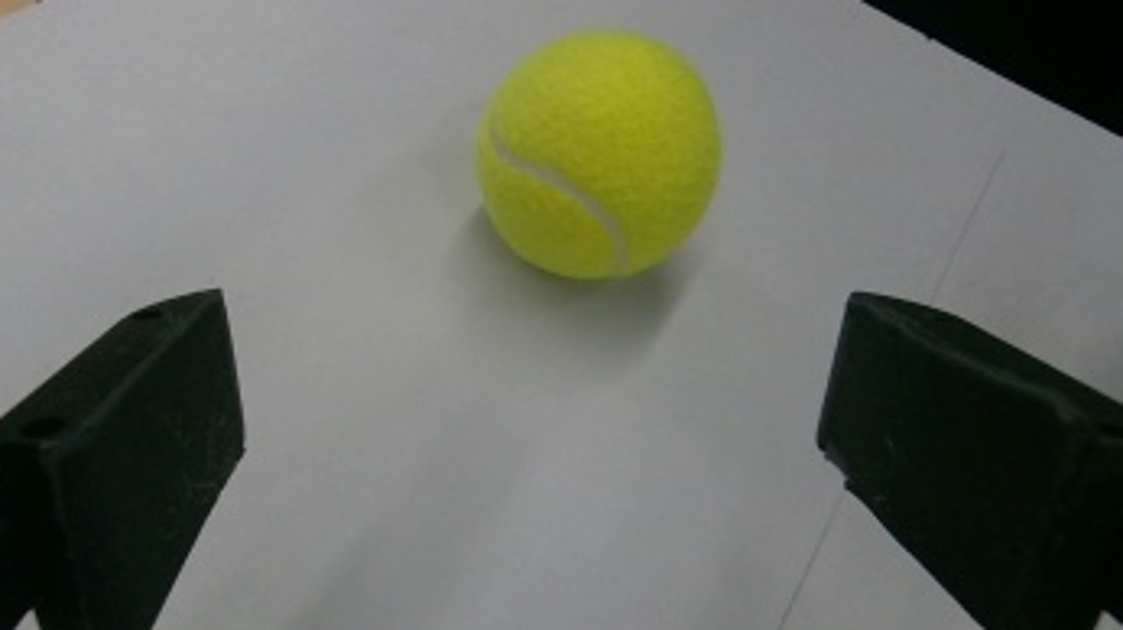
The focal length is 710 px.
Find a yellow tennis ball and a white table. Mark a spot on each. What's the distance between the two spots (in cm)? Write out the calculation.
Yellow tennis ball: at (598, 151), depth ≈ 16.9 cm
White table: at (335, 196), depth ≈ 21.6 cm
Difference in the image plane ≈ 7.3 cm
Depth difference = 21.6 - 16.9 = 4.7 cm
Distance = √(difference in the image plane² + depth difference²) = √(7.3² + 4.7²) = 8.7 cm
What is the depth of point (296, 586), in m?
0.156
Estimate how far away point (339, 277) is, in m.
0.201
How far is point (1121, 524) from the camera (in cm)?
6.5
